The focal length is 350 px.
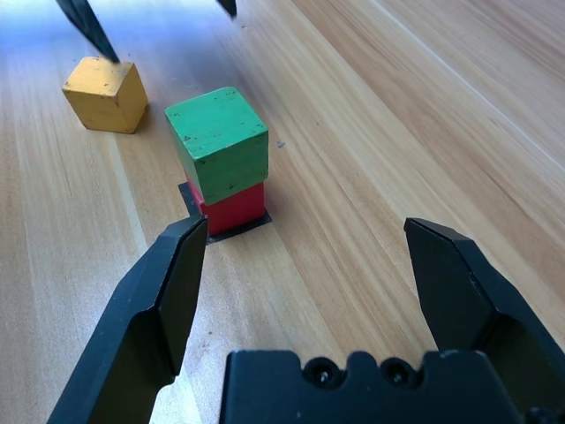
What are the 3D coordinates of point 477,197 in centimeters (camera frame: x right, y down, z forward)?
(14.5, -1.0, 25.1)

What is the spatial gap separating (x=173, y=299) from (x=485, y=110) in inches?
12.40

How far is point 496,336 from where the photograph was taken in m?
0.080

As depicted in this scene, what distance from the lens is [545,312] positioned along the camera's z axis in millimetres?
207

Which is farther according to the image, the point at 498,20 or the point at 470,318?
the point at 498,20

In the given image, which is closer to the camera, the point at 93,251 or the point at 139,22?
the point at 93,251

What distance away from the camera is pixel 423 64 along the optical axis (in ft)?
1.087

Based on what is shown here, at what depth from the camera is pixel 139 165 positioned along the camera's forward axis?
0.258 metres

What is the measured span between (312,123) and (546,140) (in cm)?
19.2

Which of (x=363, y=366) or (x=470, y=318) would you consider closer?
(x=363, y=366)

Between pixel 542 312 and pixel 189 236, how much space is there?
0.217m

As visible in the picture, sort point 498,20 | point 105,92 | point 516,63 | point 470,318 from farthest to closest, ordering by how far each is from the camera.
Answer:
1. point 498,20
2. point 516,63
3. point 105,92
4. point 470,318

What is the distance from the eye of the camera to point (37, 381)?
0.180 m

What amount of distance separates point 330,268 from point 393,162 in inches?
4.09

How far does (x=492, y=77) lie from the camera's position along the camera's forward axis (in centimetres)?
32.4

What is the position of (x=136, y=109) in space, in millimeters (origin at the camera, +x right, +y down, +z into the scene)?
(-110, -79, 274)

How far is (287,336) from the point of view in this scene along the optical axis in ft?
0.641

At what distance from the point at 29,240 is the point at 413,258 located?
0.754 feet

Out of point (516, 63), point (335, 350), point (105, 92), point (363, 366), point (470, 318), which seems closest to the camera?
point (363, 366)

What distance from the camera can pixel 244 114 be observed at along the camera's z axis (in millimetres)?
176

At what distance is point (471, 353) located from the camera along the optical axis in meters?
0.061

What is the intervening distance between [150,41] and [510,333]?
36.9 cm

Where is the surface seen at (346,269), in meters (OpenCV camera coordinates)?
(0.044, 0.037, 0.218)
